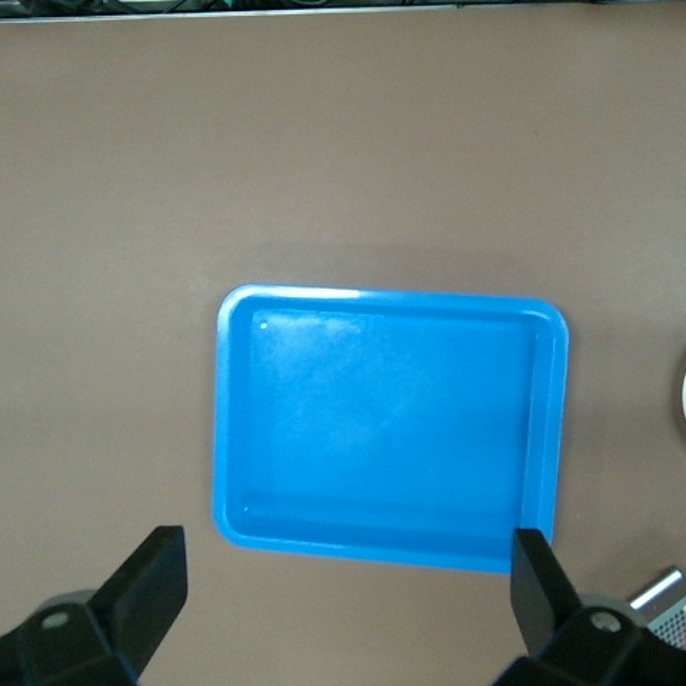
**Question:** Is the blue tray @ (x=386, y=422) less than 70 cm away from the gripper tips or not? Reply YES or NO.
**Answer:** YES

